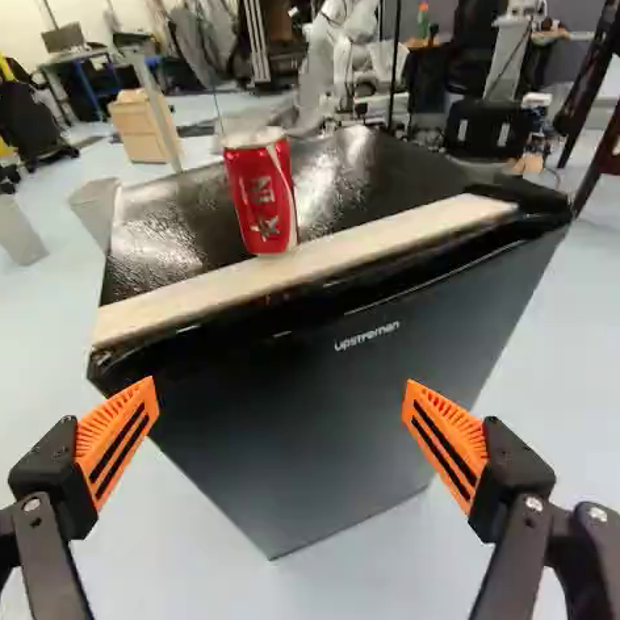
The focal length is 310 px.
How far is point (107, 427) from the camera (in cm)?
13.3
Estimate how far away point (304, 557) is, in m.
0.78
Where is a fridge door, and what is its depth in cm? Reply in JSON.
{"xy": [310, 384], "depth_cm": 33.4}
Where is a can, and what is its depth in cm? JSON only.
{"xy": [262, 193], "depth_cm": 26.9}
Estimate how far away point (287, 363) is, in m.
0.30
